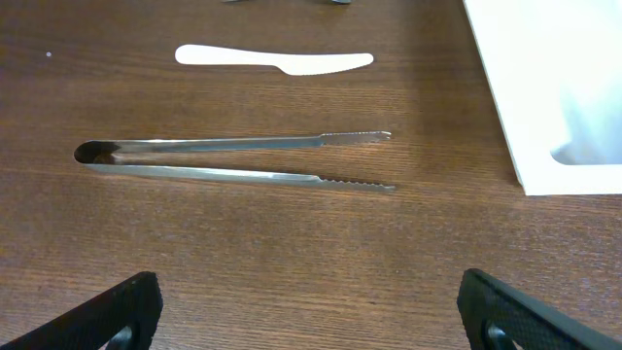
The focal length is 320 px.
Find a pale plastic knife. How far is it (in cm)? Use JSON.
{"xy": [298, 64], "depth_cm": 26.7}
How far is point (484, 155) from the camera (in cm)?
21.3
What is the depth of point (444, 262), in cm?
18.5
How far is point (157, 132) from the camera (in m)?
0.25
